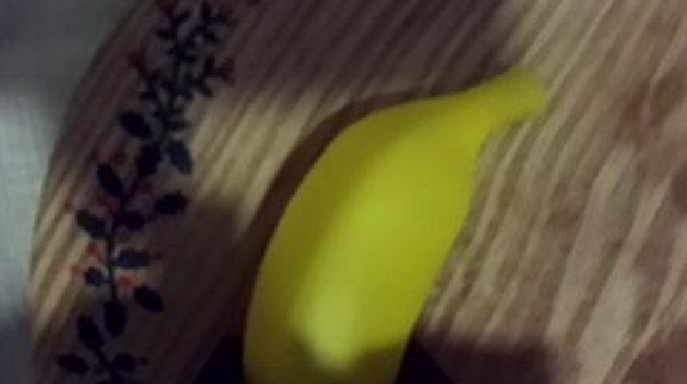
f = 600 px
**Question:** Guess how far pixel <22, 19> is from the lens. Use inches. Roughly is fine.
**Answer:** 6

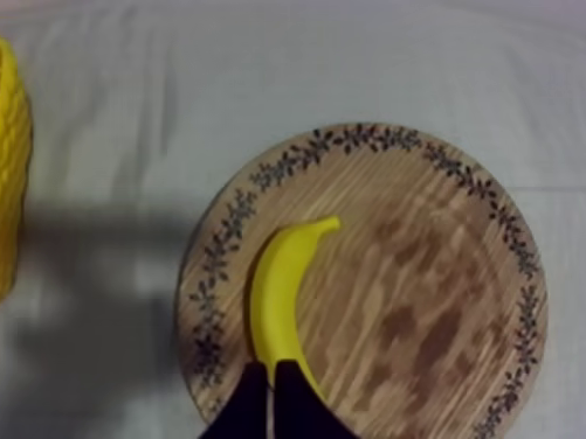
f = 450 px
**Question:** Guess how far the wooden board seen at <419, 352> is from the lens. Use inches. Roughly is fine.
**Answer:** 15

